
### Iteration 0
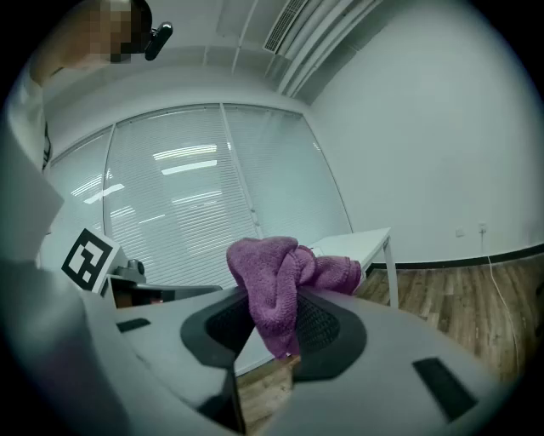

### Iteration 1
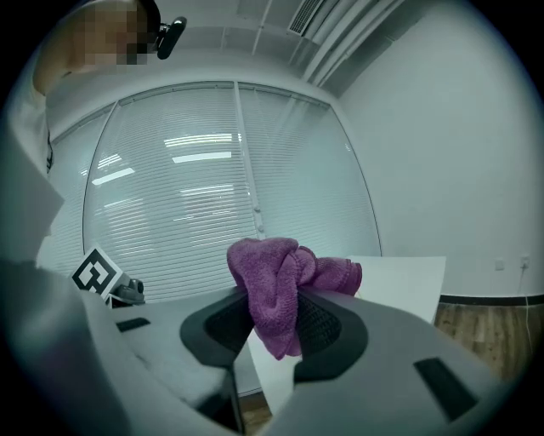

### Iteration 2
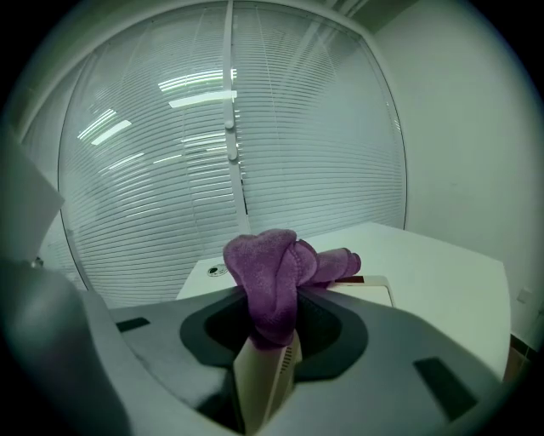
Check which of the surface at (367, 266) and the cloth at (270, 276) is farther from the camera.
the surface at (367, 266)
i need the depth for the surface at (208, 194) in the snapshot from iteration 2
about 16.2 inches
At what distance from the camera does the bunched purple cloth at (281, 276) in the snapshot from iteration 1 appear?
about 3.6 inches
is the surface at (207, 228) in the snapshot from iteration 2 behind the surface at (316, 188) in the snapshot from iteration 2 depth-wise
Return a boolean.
false
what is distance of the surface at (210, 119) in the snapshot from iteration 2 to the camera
about 14.0 inches
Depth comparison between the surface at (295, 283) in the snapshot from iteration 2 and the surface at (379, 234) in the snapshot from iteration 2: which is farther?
the surface at (379, 234) in the snapshot from iteration 2
